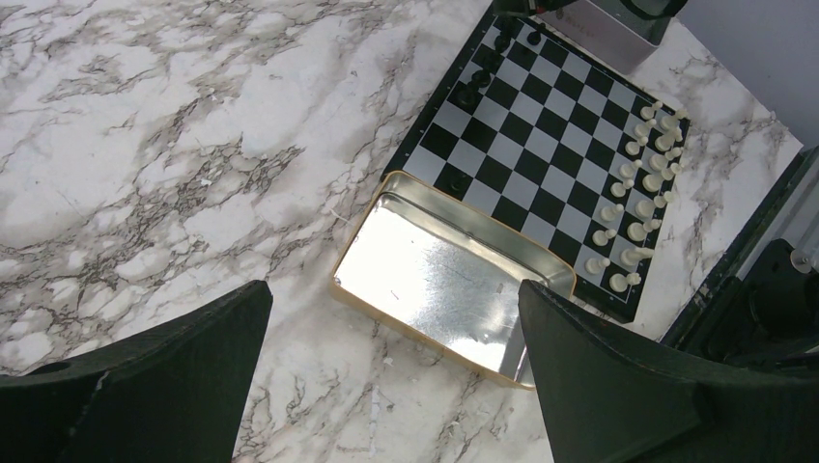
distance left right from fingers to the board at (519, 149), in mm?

right: 119 millimetres

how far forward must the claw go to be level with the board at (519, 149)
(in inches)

10.5 inches

